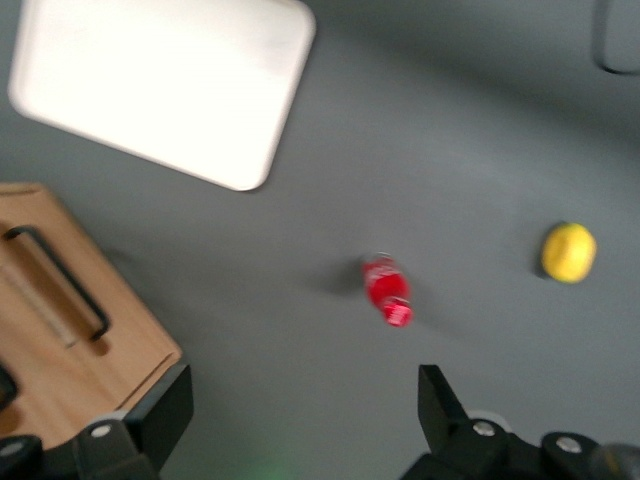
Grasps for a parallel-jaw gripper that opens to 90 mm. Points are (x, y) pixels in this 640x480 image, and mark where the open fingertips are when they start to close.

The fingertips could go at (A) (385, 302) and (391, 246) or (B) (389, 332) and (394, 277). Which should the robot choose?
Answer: B

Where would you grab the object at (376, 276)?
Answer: [[366, 306], [420, 297]]

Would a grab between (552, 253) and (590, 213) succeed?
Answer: No

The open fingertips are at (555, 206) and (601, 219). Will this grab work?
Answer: No

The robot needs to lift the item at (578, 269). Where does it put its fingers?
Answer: [[539, 245], [592, 260]]

